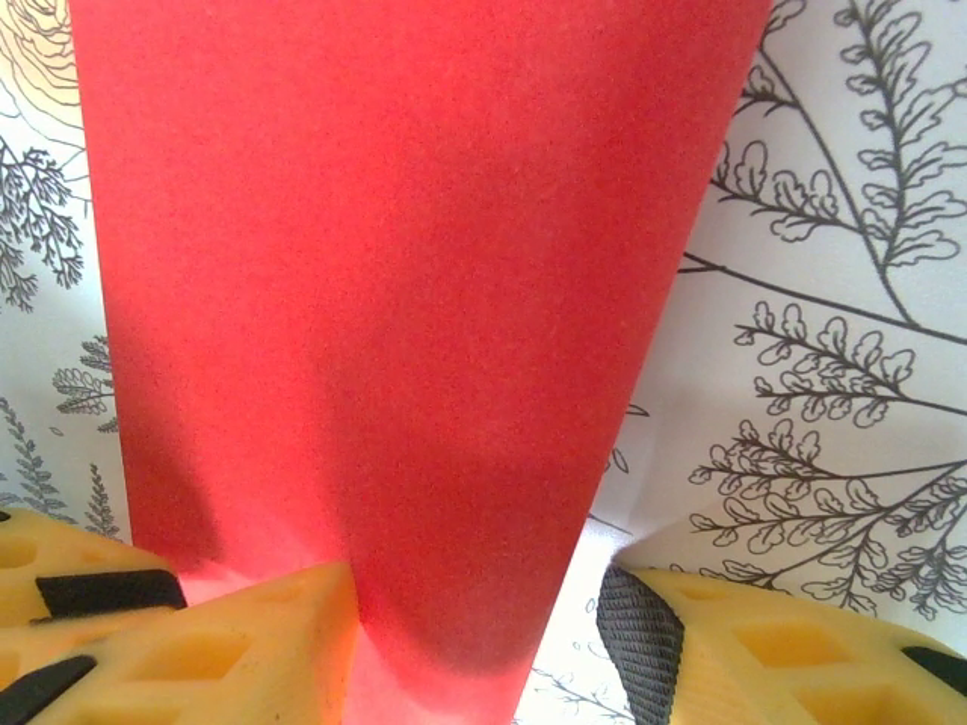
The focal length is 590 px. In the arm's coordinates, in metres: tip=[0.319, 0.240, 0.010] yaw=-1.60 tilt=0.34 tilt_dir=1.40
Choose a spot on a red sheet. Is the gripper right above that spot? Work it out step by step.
Red sheet: at (395, 222)
Spot straight below the gripper: (495, 586)
Offset right in the picture ≈ -0.013 m
Offset up in the picture ≈ 0.057 m
Picture right, in the arm's axes = (cos(yaw), sin(yaw)) = (cos(-1.60), sin(-1.60)) = (-0.029, -1.000)
Picture up, in the arm's axes = (-sin(yaw), cos(yaw)) = (1.000, -0.029)
Move = offset right × picture right + offset up × picture up = -0.013 × (-0.029, -1.000) + 0.057 × (1.000, -0.029) = (0.057, 0.011) m
New position = tip + move = (0.319, 0.240) + (0.057, 0.011) = (0.376, 0.251) m
Distance to move = √(0.057² + 0.011²) = 0.058 m
Lined up (within 0.02 m)? 0.058 ≥ 0.02, so no
